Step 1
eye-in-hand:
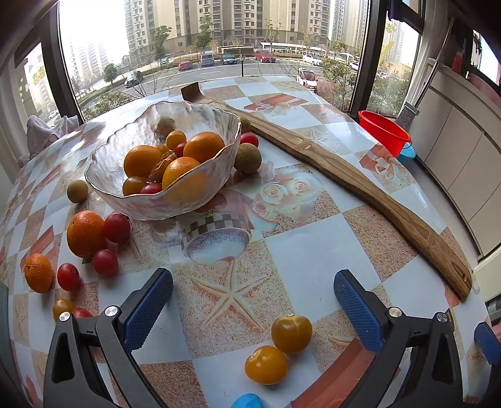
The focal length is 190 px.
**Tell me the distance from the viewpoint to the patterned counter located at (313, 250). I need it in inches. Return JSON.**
{"estimate_in": 5}

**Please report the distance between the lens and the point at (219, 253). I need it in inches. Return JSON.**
{"estimate_in": 5}

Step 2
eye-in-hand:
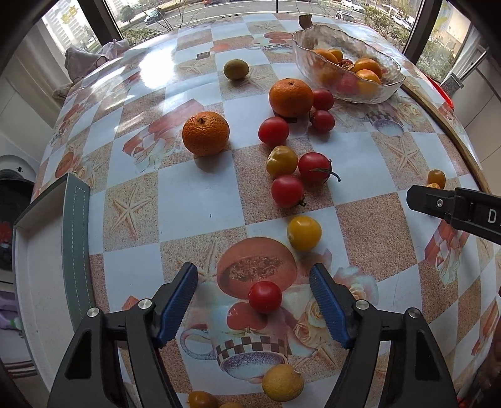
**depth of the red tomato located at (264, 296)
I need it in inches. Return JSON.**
{"estimate_in": 4}

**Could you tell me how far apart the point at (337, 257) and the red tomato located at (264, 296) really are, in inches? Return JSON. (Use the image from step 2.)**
{"estimate_in": 2}

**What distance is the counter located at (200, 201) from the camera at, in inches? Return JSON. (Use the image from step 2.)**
{"estimate_in": 6}

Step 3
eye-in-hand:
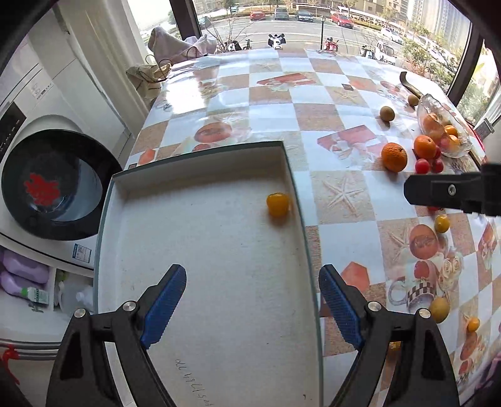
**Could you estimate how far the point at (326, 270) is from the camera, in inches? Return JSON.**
{"estimate_in": 4}

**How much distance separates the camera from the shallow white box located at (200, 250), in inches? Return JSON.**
{"estimate_in": 7}

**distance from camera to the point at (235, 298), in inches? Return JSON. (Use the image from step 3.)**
{"estimate_in": 6}

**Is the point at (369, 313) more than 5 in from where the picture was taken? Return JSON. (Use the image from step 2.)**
{"estimate": false}

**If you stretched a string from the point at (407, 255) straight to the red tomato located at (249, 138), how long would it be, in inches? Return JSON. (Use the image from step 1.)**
{"estimate_in": 7}

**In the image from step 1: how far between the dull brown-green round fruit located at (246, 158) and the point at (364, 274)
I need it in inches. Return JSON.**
{"estimate_in": 5}

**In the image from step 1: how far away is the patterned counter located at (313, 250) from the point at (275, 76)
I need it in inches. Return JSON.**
{"estimate_in": 16}

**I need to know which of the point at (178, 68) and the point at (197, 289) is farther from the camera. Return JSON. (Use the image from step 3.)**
{"estimate": "point at (178, 68)"}

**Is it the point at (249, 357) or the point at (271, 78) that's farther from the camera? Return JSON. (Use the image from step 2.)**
{"estimate": "point at (271, 78)"}

